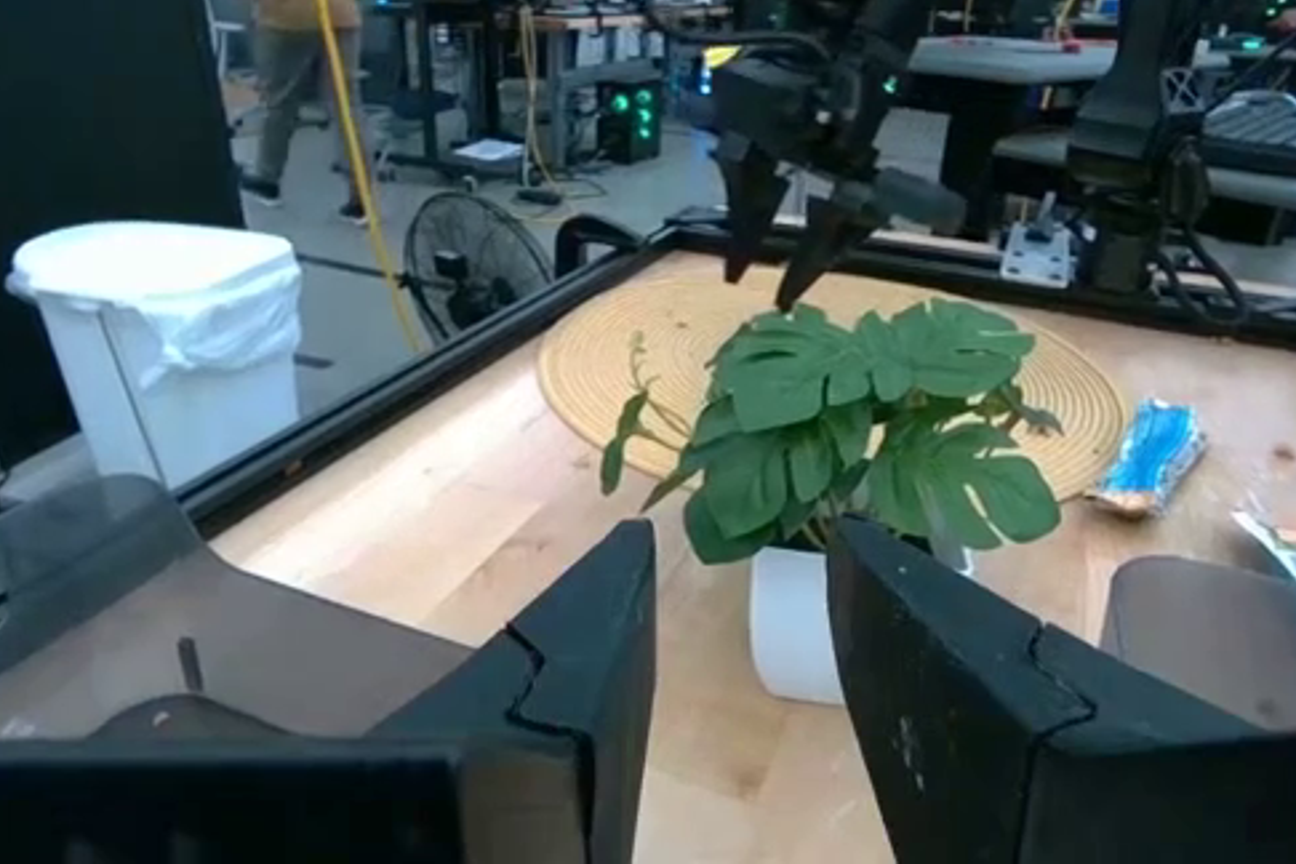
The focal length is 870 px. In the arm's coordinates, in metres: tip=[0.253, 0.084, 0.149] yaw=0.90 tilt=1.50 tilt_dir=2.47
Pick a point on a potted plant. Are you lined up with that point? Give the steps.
Potted plant: pixel (865, 412)
Where the gripper would land if lowered straight down: below the picture
Error right in the picture: about 0.047 m
Error up in the picture: about 0.116 m
Picture right, in the arm's axes = (cos(yaw), sin(yaw)) = (cos(0.90), sin(0.90)) = (0.622, 0.783)
Picture up, in the arm's axes = (-sin(yaw), cos(yaw)) = (-0.783, 0.622)
Move = error right * picture right + error up * picture up = 0.047 * (0.622, 0.783) + 0.116 * (-0.783, 0.622) = (-0.062, 0.109) m
Goal = tip + move = (0.253, 0.084) + (-0.062, 0.109) = (0.191, 0.193) m
Distance to move = sqrt((-0.062)^2 + 0.109^2) = 0.125 m
Lined up (within 0.02 m)? 0.125 >= 0.02, so no
